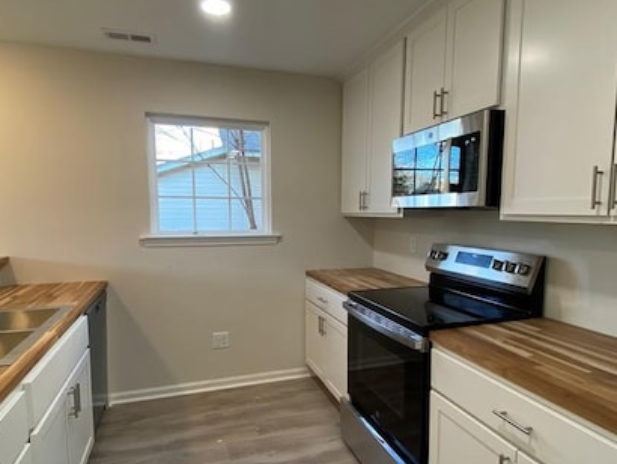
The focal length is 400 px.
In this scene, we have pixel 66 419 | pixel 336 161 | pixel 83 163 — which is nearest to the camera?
pixel 66 419

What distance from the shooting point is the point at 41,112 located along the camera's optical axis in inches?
102

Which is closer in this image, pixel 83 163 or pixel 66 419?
pixel 66 419

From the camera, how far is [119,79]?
8.91 ft

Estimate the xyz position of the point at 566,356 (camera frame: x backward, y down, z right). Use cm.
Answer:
(-130, 41, 84)

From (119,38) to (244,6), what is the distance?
873 mm

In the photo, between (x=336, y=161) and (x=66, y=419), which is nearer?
(x=66, y=419)

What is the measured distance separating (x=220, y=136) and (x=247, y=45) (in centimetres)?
70

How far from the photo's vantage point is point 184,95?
285 centimetres

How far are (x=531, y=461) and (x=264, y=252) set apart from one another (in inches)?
88.2

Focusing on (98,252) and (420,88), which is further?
(98,252)

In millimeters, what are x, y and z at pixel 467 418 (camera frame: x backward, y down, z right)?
(-1384, 653, 555)

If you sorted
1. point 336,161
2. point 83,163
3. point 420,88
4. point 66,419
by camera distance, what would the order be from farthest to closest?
1. point 336,161
2. point 83,163
3. point 420,88
4. point 66,419

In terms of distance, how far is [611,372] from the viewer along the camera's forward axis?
1.17 m

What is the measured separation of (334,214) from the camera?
3.26m

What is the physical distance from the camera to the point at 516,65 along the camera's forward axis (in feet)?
5.33

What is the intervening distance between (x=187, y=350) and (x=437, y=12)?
2625mm

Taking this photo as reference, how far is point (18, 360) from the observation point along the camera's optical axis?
1.24 meters

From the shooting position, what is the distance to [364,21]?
2.27 metres

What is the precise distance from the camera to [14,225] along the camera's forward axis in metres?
2.55

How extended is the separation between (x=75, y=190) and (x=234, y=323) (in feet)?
4.64

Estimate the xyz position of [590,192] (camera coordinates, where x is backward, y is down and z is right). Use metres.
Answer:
(-1.35, -0.13, 0.92)

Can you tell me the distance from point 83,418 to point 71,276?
1.04 meters
